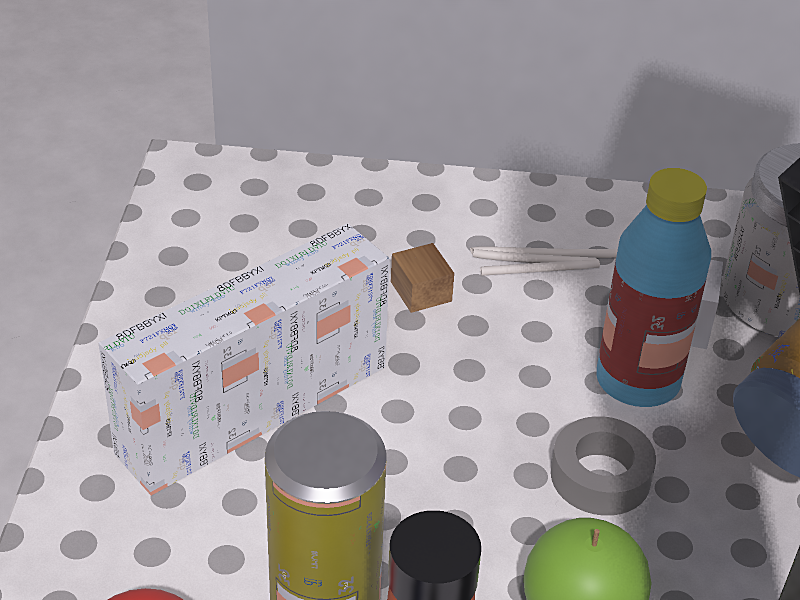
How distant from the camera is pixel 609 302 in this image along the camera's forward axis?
2.713 feet

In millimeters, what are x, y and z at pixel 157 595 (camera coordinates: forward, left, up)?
(670, 111, -135)

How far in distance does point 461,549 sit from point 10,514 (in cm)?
37.5

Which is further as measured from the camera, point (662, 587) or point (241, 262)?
point (241, 262)

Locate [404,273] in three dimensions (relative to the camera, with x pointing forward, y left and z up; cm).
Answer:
(89.3, -0.3, 1.6)

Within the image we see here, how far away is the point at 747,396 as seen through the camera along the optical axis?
74.7cm

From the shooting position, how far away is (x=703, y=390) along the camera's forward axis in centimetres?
86.0

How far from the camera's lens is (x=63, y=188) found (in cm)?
200.1

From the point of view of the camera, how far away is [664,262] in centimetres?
77.9

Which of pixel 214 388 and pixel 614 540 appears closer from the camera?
pixel 614 540

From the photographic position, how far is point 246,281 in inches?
30.99

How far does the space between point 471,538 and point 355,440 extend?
16.7 centimetres

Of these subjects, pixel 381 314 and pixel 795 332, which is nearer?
pixel 795 332

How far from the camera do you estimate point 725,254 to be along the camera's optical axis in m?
0.95

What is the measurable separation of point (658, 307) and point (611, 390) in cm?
7.5

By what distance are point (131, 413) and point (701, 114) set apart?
2.215ft

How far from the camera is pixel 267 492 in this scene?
643 millimetres
